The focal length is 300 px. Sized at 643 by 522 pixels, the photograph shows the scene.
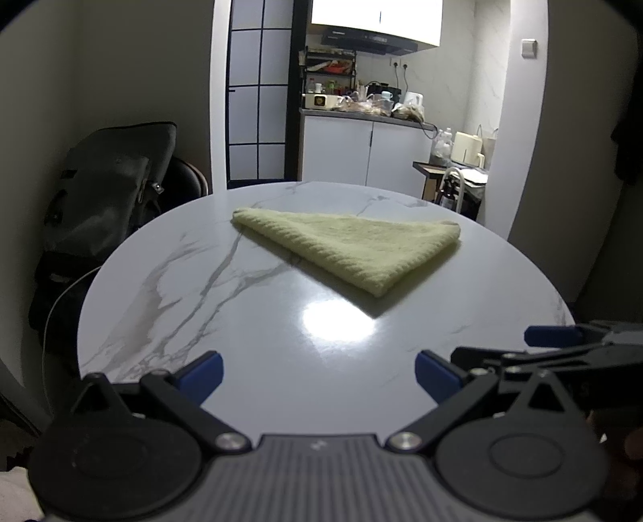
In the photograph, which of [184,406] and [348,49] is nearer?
[184,406]

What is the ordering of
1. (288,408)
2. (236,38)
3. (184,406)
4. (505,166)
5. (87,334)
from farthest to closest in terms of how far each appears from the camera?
(236,38) → (505,166) → (87,334) → (288,408) → (184,406)

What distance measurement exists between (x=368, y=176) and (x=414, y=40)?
116.6cm

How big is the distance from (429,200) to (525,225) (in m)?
0.694

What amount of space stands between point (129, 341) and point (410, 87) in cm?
268.5

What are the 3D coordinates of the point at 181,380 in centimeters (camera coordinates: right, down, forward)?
(-5.1, 3.7, 10.0)

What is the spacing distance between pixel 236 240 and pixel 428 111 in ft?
8.398

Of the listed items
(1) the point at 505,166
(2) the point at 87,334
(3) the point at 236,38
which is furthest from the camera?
(3) the point at 236,38

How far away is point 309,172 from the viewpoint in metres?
2.025

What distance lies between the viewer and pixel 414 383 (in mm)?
190

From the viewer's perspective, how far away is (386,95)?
185.9cm

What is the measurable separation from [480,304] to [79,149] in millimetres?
929

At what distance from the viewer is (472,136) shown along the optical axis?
5.908 ft

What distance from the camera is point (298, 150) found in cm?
228.9

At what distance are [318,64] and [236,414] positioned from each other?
2.471m

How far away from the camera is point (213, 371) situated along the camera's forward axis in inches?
4.93

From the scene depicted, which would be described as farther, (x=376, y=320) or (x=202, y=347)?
(x=376, y=320)

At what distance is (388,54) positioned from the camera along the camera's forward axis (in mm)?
1868

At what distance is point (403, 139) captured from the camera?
6.244ft

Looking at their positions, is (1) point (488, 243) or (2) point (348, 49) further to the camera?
(2) point (348, 49)

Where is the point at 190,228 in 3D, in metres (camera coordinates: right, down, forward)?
(-0.162, -0.068, 0.353)

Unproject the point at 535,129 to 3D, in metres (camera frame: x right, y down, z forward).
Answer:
(0.845, -0.587, 0.798)

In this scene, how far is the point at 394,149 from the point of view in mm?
1947
